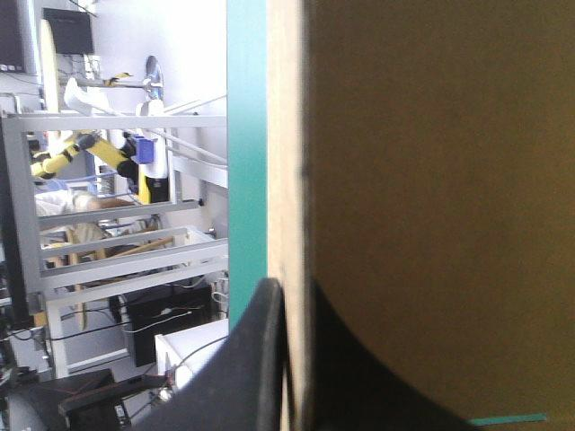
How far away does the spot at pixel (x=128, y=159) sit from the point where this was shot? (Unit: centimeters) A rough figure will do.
355 cm.
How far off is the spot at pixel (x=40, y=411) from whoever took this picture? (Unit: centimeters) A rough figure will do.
163 cm.
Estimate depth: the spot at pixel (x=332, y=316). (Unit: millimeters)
93 mm.
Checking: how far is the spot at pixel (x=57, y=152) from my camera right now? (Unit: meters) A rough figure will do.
3.27 m.
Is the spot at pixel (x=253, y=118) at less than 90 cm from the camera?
Yes.
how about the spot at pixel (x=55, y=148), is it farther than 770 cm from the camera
No.
